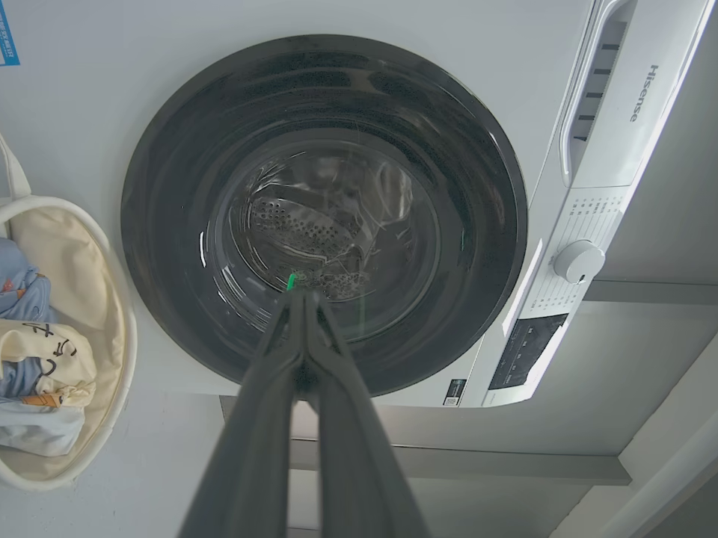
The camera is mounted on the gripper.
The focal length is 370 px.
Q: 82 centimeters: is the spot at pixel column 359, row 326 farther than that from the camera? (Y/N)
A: N
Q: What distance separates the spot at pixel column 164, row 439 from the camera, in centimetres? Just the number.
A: 106.0
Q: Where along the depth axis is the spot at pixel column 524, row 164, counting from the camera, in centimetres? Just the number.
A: 43.1
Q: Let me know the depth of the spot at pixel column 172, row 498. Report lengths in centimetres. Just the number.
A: 114.8
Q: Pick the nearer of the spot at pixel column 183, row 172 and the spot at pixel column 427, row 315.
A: spot at pixel column 183, row 172
